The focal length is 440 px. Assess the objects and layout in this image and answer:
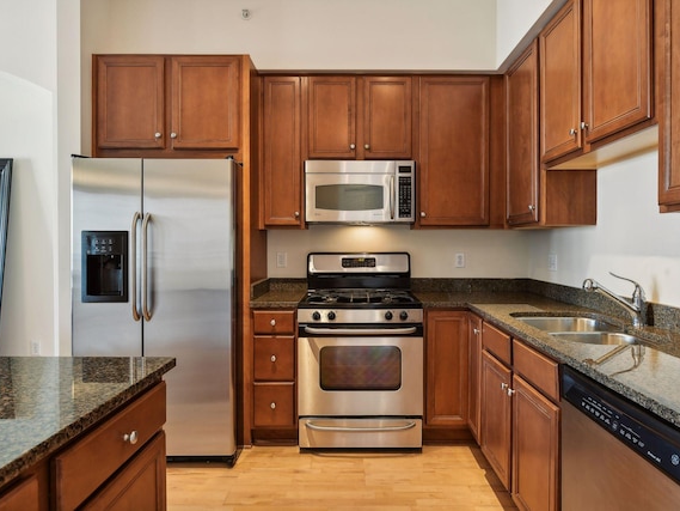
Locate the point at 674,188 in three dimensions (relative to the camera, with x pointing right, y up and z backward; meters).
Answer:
(0.99, 0.20, -1.28)

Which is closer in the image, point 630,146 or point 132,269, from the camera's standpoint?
point 630,146

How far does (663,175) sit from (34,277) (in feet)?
11.9

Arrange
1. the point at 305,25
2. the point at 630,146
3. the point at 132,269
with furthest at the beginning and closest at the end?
the point at 305,25 → the point at 132,269 → the point at 630,146

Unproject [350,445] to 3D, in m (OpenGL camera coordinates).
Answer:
(0.07, -1.17, -2.73)

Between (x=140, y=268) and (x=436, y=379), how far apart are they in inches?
74.8

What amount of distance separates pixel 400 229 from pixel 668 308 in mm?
1824

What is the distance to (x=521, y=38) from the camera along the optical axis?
8.20 ft

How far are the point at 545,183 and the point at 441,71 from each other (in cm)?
114

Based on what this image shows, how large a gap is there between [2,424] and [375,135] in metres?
2.57

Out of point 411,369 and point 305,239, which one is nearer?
point 411,369

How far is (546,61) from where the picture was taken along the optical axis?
2.27 m

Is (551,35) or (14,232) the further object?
(14,232)

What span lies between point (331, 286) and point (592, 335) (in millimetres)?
1796

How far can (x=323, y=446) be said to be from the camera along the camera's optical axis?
2744 mm

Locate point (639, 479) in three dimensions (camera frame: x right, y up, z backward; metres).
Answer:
(0.76, -0.56, -1.09)

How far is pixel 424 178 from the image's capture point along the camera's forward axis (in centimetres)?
302

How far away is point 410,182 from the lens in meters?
2.97

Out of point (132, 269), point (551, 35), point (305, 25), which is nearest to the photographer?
point (551, 35)

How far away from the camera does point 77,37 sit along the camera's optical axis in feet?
9.26

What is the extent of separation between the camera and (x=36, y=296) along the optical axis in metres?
3.17

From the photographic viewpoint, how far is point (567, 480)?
1498 millimetres

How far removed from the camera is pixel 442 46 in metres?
3.04
